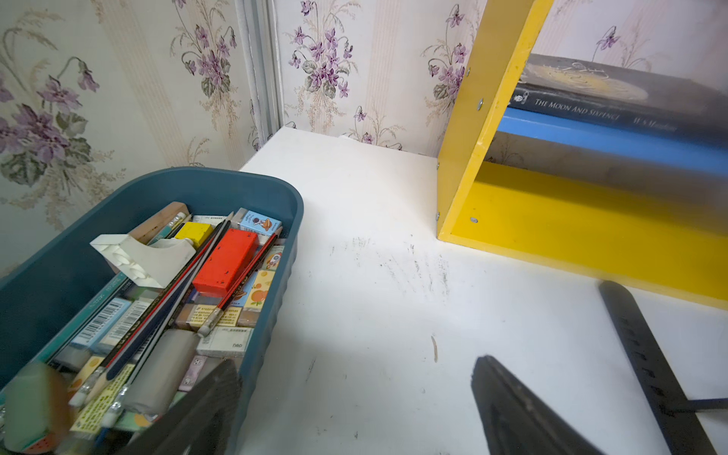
**To get the tool pointing straight at the black book at (633, 100), which way do I go and by how much? Use a full sentence.**
Aligning the claw with the black book at (633, 100) in the tool frame takes 23.7 centimetres to the right and 7.9 centimetres up.

**Along the gripper's forward direction, how far do the fingertips have left to the black book at (633, 100)? Use a full sentence.**
Along the tool axis, the black book at (633, 100) sits beyond the tool tip by 17.9 centimetres.

